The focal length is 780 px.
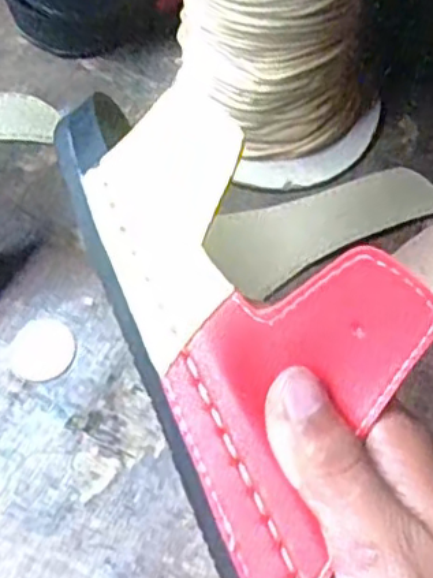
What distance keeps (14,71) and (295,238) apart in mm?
172

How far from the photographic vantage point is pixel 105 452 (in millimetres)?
318

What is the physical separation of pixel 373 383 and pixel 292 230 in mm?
135

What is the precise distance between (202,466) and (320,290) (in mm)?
61

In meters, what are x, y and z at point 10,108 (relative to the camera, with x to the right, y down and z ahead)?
(-0.078, -0.068, 0.299)

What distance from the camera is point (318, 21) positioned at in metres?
0.29

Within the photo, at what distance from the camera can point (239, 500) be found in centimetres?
22.8

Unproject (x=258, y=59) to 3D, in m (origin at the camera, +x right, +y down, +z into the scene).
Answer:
(0.017, -0.093, 0.307)

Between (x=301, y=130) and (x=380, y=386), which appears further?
(x=301, y=130)

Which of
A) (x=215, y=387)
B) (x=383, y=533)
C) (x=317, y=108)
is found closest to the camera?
(x=383, y=533)

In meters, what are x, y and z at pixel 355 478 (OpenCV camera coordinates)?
(0.038, 0.052, 0.217)

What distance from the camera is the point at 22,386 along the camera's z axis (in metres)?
0.33

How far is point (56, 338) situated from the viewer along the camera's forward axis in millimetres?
338

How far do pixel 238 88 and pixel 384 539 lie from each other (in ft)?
0.63

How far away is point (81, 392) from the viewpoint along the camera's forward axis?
0.33 m

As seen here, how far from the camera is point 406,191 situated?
357 mm

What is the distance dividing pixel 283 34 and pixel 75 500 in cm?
19.5

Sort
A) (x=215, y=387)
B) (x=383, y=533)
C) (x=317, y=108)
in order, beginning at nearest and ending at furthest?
(x=383, y=533), (x=215, y=387), (x=317, y=108)

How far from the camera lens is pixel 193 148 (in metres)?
0.24

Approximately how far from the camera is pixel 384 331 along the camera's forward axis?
225 mm

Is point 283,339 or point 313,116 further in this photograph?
point 313,116

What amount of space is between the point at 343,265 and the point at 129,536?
0.14 m
